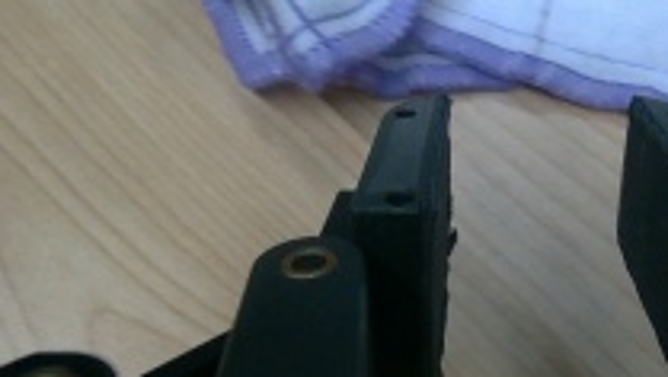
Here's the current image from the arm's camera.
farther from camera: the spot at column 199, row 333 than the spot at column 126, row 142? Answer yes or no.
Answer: No
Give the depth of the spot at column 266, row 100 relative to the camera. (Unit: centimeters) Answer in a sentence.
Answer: In this image, the depth of the spot at column 266, row 100 is roughly 16.5 cm.
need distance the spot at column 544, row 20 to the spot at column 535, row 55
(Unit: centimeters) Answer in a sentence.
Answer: Going straight from the spot at column 544, row 20 to the spot at column 535, row 55 covers 0.9 cm.
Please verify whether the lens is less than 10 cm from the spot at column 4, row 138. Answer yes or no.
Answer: No
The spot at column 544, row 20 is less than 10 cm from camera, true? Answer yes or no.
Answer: No
